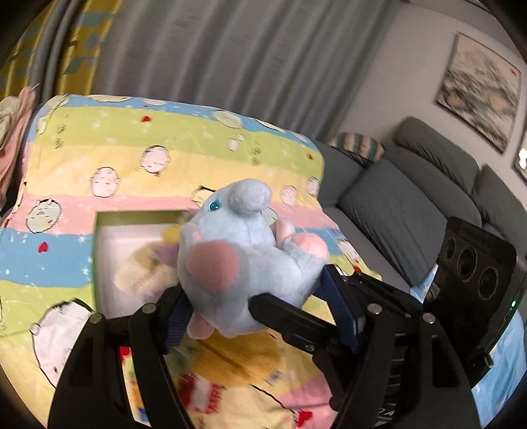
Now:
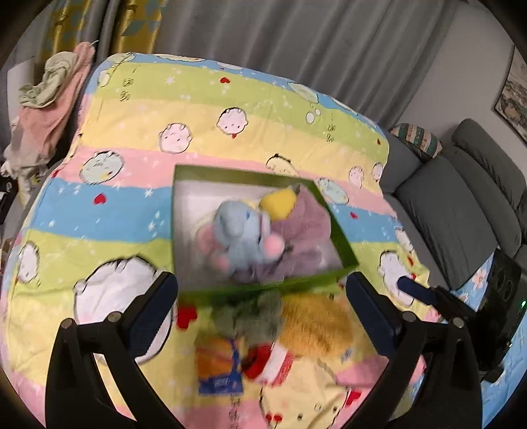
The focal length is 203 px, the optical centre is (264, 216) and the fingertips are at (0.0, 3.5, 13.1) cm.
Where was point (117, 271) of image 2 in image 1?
[62, 313]
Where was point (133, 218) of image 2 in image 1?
[70, 264]
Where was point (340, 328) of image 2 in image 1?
[261, 353]
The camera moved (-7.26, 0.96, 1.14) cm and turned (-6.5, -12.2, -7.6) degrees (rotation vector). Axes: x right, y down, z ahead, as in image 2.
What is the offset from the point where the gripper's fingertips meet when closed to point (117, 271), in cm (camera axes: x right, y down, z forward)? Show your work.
Match in image 1: (62, 313)
Lens distortion: too large to triangulate
Depth: about 21.3 cm
Right of the camera: about -19.8 cm
Down from the camera: about 7.4 cm
Offset = (right, down, depth) - fingertips = (-19.8, 7.4, 21.3) - (0.0, 3.5, 13.1) = (-19.8, 3.9, 8.2) cm
Would the fingertips close on that exact spot? no
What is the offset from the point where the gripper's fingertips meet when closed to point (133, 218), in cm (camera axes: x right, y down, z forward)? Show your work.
Match in image 1: (70, 264)
Lens distortion: too large to triangulate
Depth: about 27.5 cm
Right of the camera: about -21.0 cm
Down from the camera: about 0.4 cm
Offset = (right, down, depth) - fingertips = (-21.0, 0.4, 27.5) - (0.0, 3.5, 13.1) = (-21.0, -3.1, 14.4) cm
Would the fingertips close on that exact spot? no
